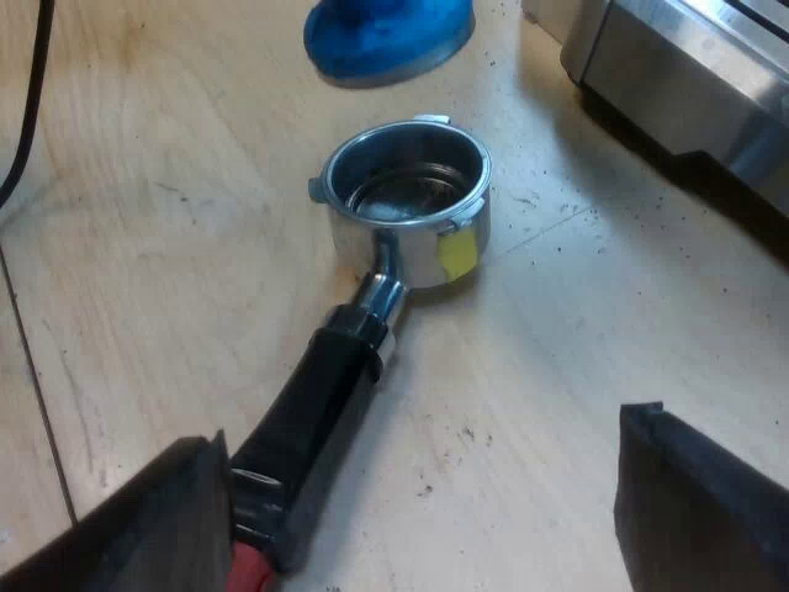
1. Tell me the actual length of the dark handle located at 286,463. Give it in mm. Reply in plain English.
The length of the dark handle located at 286,463 is about 70 millimetres.
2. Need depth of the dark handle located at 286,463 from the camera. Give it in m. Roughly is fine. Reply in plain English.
The dark handle located at 286,463 has a depth from the camera of 0.21 metres.
